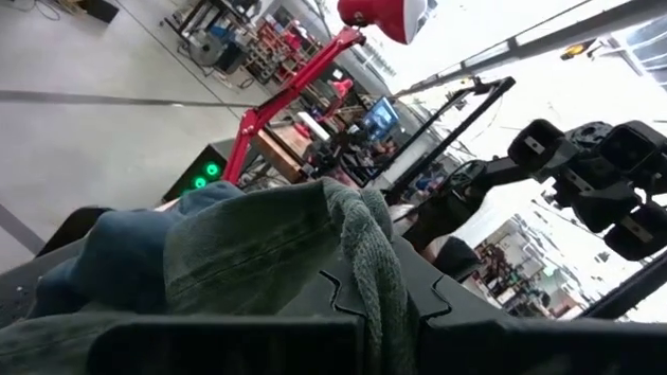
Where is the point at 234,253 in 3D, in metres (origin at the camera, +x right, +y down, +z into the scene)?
(-0.047, 0.031, 0.162)

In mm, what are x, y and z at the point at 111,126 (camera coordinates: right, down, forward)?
(-1484, -408, 2288)

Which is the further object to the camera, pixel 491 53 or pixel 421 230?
pixel 491 53

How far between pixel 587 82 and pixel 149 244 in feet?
12.411

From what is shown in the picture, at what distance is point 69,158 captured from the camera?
5.919ft

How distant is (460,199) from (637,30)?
2.192 meters

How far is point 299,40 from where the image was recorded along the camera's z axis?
5.366m

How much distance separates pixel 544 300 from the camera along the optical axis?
4.349 metres

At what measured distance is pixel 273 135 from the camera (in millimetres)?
1765

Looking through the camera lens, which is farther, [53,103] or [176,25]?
[176,25]

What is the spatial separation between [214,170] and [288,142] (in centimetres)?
50.6

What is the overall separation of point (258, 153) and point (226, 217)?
156.2 cm

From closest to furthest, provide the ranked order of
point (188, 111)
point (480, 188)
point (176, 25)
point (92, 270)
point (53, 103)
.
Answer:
point (92, 270) → point (480, 188) → point (53, 103) → point (188, 111) → point (176, 25)

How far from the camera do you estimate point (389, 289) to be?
70 millimetres

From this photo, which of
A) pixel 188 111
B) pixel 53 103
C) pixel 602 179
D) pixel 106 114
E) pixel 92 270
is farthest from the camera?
pixel 188 111

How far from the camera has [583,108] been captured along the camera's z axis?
3.102m

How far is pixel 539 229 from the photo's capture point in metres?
4.304

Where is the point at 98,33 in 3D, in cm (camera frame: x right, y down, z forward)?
(-218.5, -143.6, 318.3)

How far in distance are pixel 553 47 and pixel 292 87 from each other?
2106 mm

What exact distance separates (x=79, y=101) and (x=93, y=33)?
52.32 inches

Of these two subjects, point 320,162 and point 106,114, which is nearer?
point 320,162

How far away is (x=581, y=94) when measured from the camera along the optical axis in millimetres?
3080

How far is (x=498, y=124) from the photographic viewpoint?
3.610m
